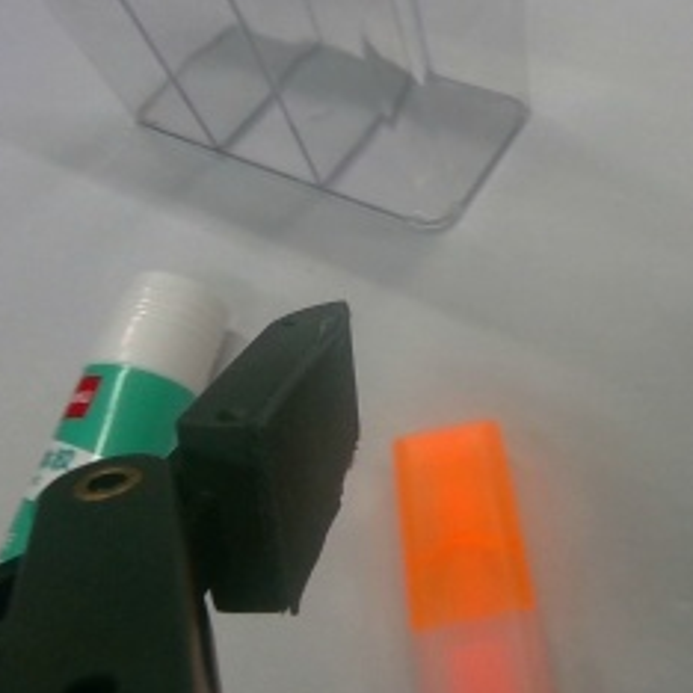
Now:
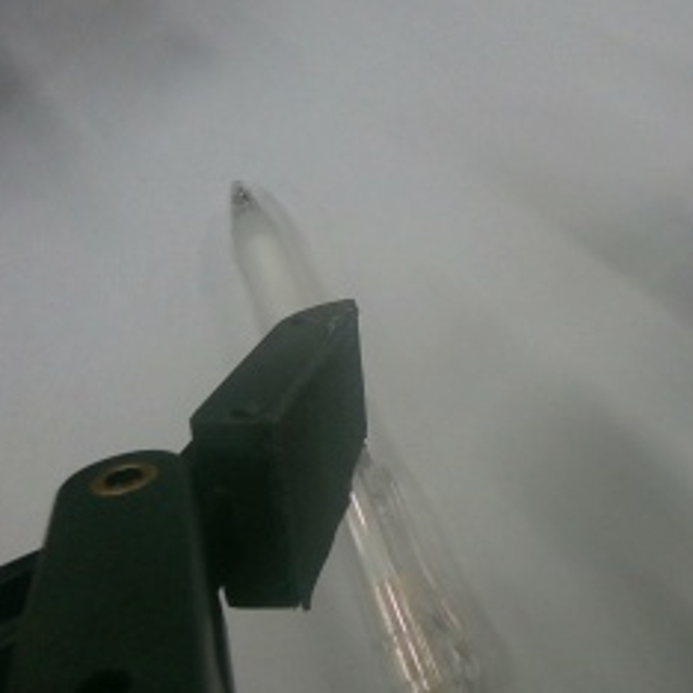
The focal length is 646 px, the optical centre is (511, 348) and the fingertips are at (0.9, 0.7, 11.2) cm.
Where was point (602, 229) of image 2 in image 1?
[58, 144]
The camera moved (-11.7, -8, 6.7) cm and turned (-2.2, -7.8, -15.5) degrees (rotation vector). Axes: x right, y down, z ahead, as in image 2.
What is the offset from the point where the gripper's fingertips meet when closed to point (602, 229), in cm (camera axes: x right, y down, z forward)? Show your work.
Same point in image 1: (58, 144)
Lens distortion: small
Without the rotation = (58, 144) rotated by (2.2, 7.8, 15.5) degrees = (239, 37)
Disparity in x = 239 − 602 = -363 px
Pixels from centre = 239 − 511 = -272 px
Depth = (focal length × move right − pixels from centre × move ahead) ÷ disparity = (646 × (-11.7) − (-272) × 6.7) ÷ (-363) = (-7558.2 − (-1822.4)) ÷ (-363) = -5735.8 ÷ (-363) = 15.8 cm
Right of the camera = (x − centre x) × depth ÷ focal length = (602 − 511) × 15.8 ÷ 646 = 2.2 cm
Down from the camera = (y − centre y) × depth ÷ focal length = (229 − 348) × 15.8 ÷ 646 = -2.9 cm
Offset = (right, down, depth) − fingertips = (2.2, -2.9, 15.8) − (0.9, 0.7, 11.2) = (1.3, -3.6, 4.6) cm
Is that point where the fingertips would close? no
